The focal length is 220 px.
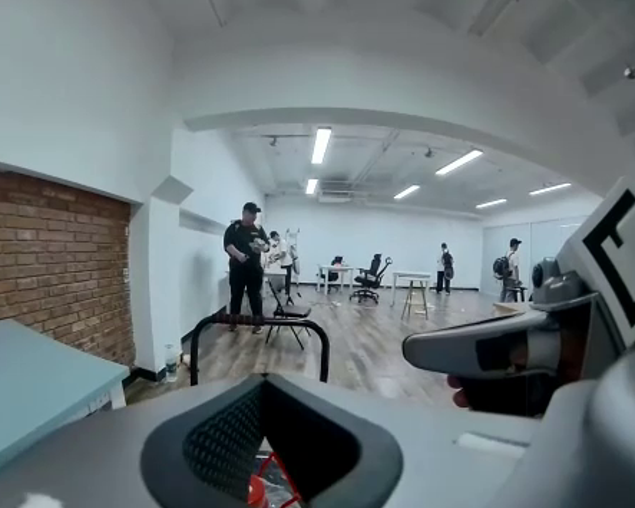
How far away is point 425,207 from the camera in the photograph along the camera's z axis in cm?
628.2

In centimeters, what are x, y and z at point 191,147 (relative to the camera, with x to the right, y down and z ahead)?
(-100.1, -92.3, 149.8)

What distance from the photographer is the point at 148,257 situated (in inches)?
46.92

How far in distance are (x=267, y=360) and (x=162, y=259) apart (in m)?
1.353

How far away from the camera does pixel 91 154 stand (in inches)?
26.92

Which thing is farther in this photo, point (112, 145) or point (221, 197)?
point (221, 197)

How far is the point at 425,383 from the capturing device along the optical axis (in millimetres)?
1699

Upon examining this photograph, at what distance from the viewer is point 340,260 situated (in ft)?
19.360

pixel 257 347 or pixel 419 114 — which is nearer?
pixel 419 114

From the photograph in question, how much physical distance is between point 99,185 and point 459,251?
7.833 m

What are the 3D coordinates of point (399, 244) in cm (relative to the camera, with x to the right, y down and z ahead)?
(230.3, -27.0, 616.5)

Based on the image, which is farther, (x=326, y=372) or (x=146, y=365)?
(x=146, y=365)

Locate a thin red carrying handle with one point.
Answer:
(265, 487)

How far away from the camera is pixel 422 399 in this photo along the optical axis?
57.88 inches

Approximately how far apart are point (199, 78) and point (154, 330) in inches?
81.81

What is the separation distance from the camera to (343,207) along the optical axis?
6.057 meters

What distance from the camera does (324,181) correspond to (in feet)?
19.418

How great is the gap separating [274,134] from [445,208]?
213.67 inches
